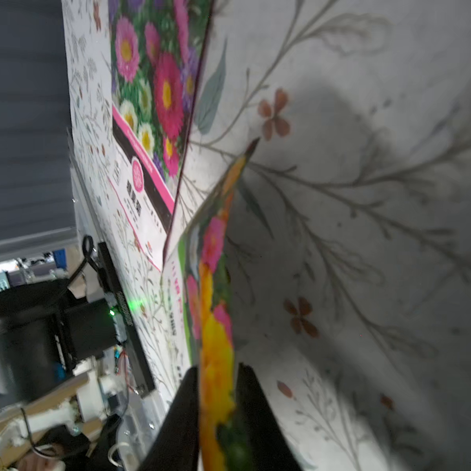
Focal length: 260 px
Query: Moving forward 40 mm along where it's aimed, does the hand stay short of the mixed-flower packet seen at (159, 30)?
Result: Yep
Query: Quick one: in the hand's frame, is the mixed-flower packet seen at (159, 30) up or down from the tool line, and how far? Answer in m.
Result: up: 0.111
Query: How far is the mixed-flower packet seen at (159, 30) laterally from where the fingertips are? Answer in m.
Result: left: 0.030
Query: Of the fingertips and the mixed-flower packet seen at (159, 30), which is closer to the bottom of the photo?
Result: The fingertips
